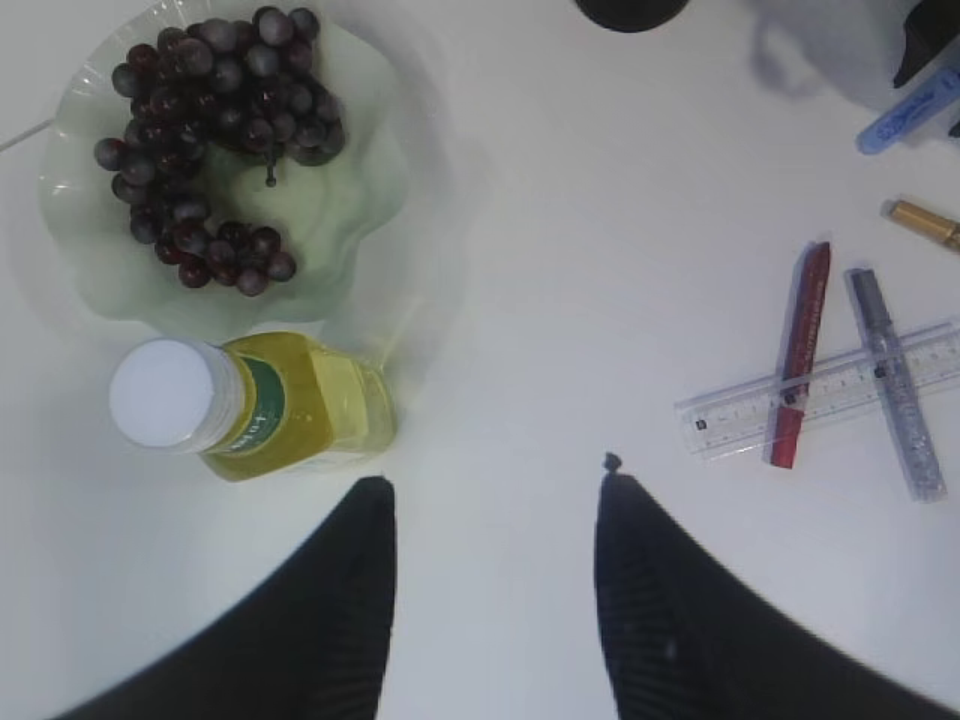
[request] If someone accidentally deleted half the image and the white cap near (174,389) survived, which half went, left or right?
[reply] right
[request] In a 1x2 grid whose cells are indexed by increasing x, which cell contains the wavy-edged light green plate near (327,206), column 0 or column 1?
[reply] column 0
[request] A person stands in front of the camera, facing it. Which of their hands, left or right, is farther from the bottle near (261,404)?
[reply] left
